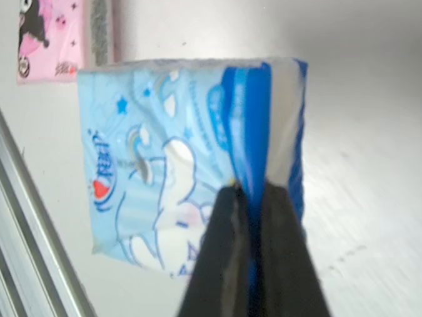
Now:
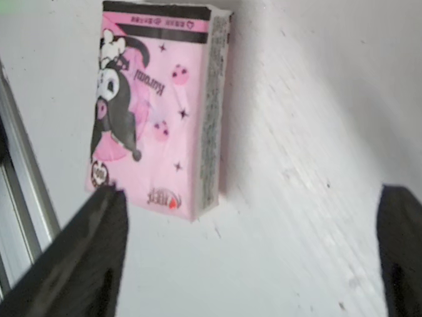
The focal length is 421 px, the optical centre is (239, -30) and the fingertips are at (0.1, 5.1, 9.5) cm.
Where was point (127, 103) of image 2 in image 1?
[38, 9]
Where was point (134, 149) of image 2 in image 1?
[44, 39]
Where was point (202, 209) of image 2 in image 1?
[95, 68]
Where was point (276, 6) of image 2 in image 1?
out of view
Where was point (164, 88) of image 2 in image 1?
out of view
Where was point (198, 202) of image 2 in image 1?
[91, 65]
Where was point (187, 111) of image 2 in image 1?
[77, 4]
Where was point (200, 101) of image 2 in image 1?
out of view
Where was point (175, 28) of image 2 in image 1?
out of view
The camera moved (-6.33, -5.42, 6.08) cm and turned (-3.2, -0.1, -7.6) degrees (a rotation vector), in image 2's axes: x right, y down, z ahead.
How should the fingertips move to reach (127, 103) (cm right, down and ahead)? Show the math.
Same point in image 1: (38, 9)
Lens distortion: small
Corrected for the turn = (38, 9) rotated by (3.2, 0.1, 7.6) degrees = (37, -41)
Shift in y = -41 - 103 = -144 px
Pixels from centre = -41 - (-30) = -11 px
Depth = (focal length * move down - pixels from centre * move ahead) / shift = (421 * (-5.42) - (-11) * 6.08) / (-144) = (-2281.82 - (-66.88)) / (-144) = -2214.94 / (-144) = 15.4 cm
Right of the camera: about -4.1 cm
Down from the camera: about 4.5 cm
From the fingertips = (right, down, depth) - fingertips = (-4.1, 4.5, 15.4) - (0.1, 5.1, 9.5) = (-4.2, -0.6, 5.9) cm
Would closing now pinch that exact spot? no
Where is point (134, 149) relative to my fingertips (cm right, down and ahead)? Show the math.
Same point in image 1: (44, 39)
Lens distortion: small
Corrected for the turn = (44, 39) rotated by (3.2, 0.1, 7.6) degrees = (40, -11)
Shift in y = -11 - 149 = -160 px
Pixels from centre = -11 - (-30) = 19 px
Depth = (focal length * move down - pixels from centre * move ahead) / shift = (421 * (-5.42) - 19 * 6.08) / (-160) = (-2281.82 - 115.52) / (-160) = -2397.34 / (-160) = 15.0 cm
Right of the camera: about -3.8 cm
Down from the camera: about 5.9 cm
From the fingertips = (right, down, depth) - fingertips = (-3.8, 5.9, 15.0) - (0.1, 5.1, 9.5) = (-3.9, 0.8, 5.5) cm
Would closing now pinch that exact spot? no
